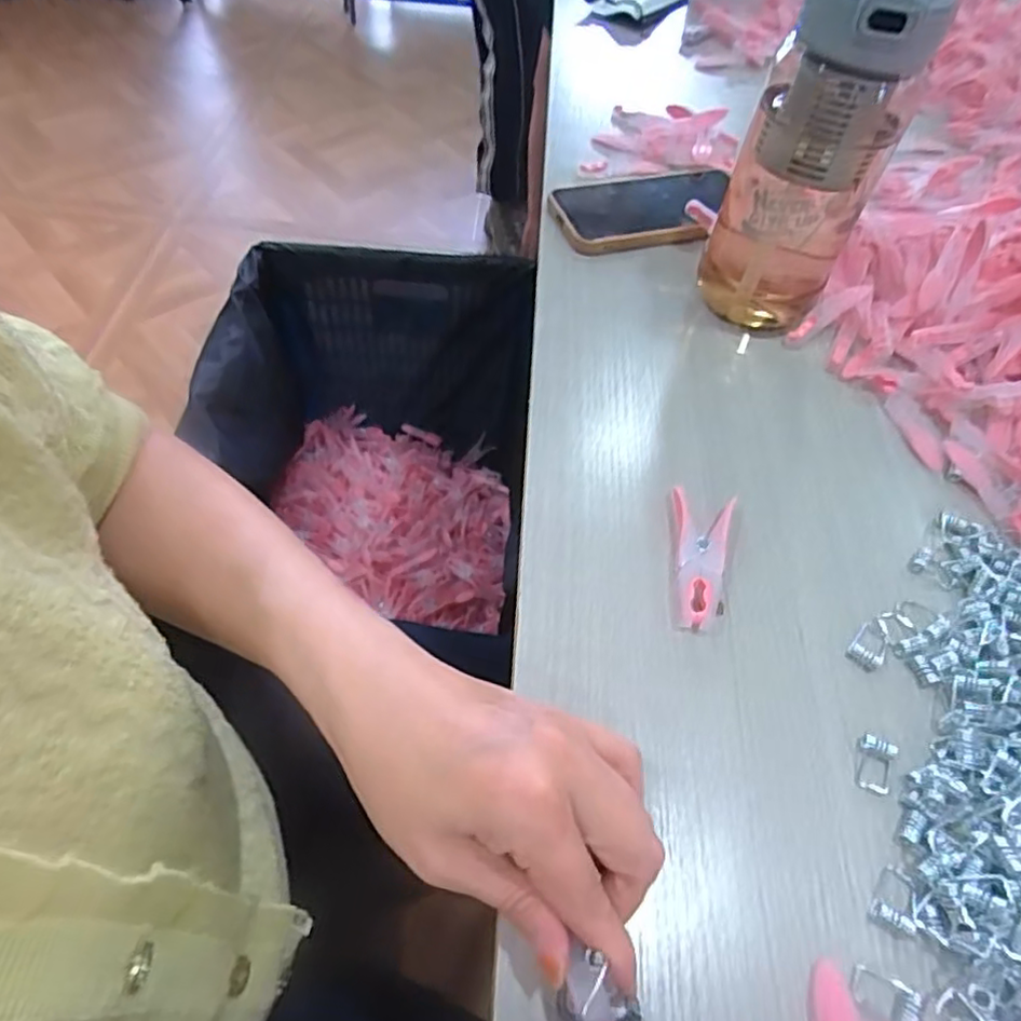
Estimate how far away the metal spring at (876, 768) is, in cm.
29.2
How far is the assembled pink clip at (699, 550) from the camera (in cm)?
34.2
